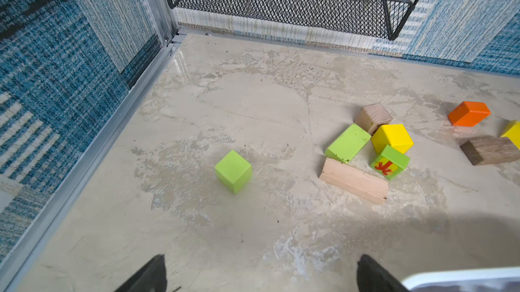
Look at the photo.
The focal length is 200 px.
* **the green cube at x=233, y=171 along-axis offset from fingertips:** 12cm
* **the green cube at x=233, y=171 side relative to gripper (left/right):** left
